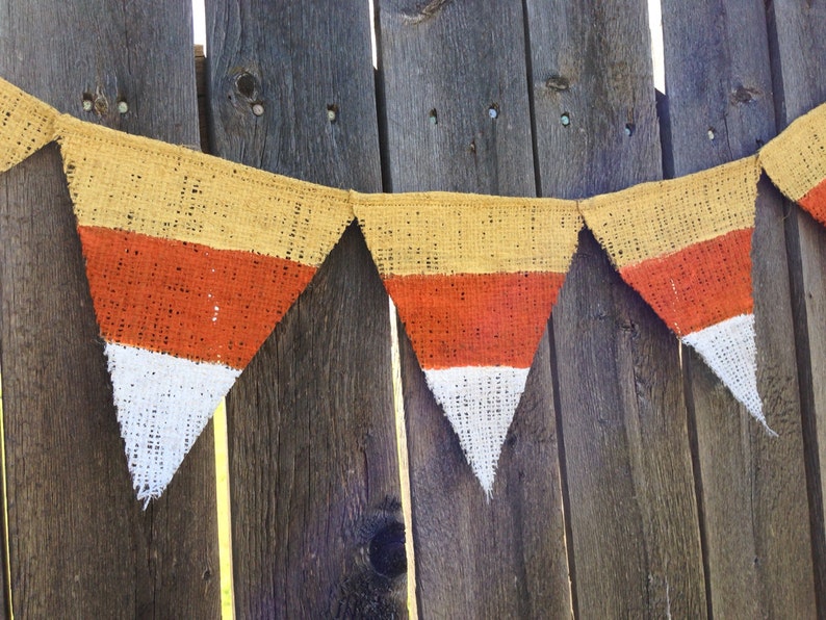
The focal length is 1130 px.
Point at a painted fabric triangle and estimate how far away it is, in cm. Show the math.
Location: (186, 276)
Edges: (158, 494), (192, 151)
Span in the image = sqrt((192 - 158)^2 + (494 - 151)^2) = 345 px
True span: about 26.6 cm
Depth = focal length * true span / span in the image = 1130 * 26.6 / 345 = 87.1 cm
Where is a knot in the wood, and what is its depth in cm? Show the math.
Location: (388, 550)
Edges: (387, 576), (391, 521)
Span in the image = sqrt((391 - 387)^2 + (576 - 521)^2) = 55 px
True span: about 4.6 cm
Depth = focal length * true span / span in the image = 1130 * 4.6 / 55 = 94.5 cm
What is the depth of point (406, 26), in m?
0.97
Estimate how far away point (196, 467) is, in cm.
89.8
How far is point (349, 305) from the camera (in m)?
0.94
